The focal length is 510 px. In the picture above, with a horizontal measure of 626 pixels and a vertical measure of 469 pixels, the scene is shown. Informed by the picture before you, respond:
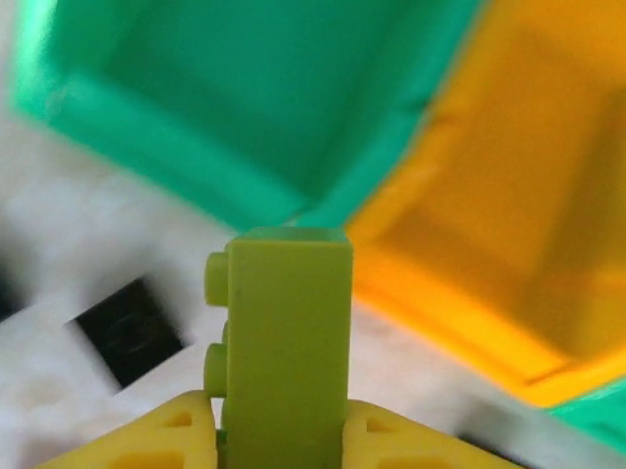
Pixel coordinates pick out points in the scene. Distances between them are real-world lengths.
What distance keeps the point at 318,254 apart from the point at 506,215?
199 mm

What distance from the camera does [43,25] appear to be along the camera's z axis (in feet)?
0.48

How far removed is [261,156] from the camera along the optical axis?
0.727ft

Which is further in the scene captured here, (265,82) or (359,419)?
(265,82)

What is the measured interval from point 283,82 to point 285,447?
179 millimetres

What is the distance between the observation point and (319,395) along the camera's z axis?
8.0cm

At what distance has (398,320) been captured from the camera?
20.3 cm

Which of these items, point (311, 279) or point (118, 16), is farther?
point (118, 16)

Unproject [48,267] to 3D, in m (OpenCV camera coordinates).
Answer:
(-0.106, 0.013, 0.197)

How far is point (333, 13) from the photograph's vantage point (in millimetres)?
236

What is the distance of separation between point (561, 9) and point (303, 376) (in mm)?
238

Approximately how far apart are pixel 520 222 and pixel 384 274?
103 mm

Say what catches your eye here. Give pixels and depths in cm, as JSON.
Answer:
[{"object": "upright lime brick", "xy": [284, 354], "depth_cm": 7.9}, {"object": "orange bin", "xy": [569, 160], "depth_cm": 26.8}]

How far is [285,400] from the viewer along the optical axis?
79mm

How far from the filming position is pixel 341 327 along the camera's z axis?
0.08m

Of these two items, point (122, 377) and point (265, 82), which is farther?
point (265, 82)

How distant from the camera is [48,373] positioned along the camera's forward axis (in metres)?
0.19

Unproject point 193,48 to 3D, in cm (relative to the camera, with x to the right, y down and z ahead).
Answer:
(-5.1, -8.0, 21.6)
